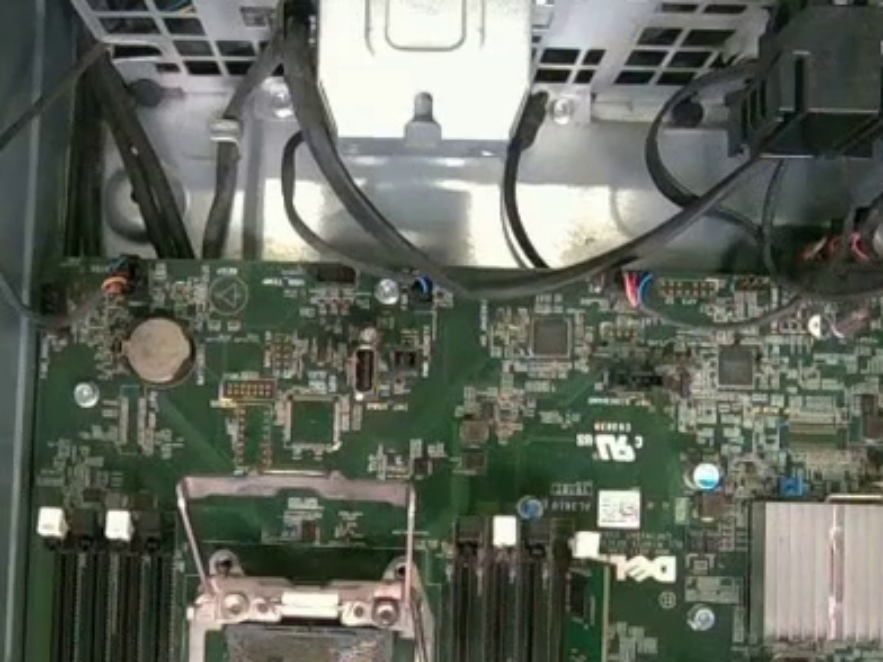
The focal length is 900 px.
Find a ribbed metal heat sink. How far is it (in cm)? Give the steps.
Location: (830, 573)
Edges: (831, 503), (831, 645)
Apparent size = 645 - 503 = 142 px
Real size ~ 4.2 cm
Distance from the camera = focal length * real size / apparent size = 900 * 4.2 / 142 = 26.6 cm
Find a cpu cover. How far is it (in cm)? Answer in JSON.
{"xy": [307, 604], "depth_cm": 27.2}
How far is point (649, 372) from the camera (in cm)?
27.0
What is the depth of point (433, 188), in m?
0.30
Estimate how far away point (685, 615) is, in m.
0.28
